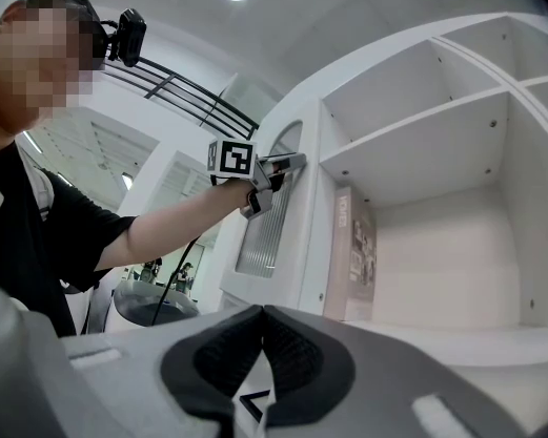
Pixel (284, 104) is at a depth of 1.81 meters.
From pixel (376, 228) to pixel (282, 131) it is 0.47 meters.
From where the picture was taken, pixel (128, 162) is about 2.12 meters away.
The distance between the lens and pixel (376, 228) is 0.40 meters.
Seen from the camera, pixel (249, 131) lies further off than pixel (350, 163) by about 2.06 meters.
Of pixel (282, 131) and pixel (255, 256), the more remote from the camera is pixel (282, 131).
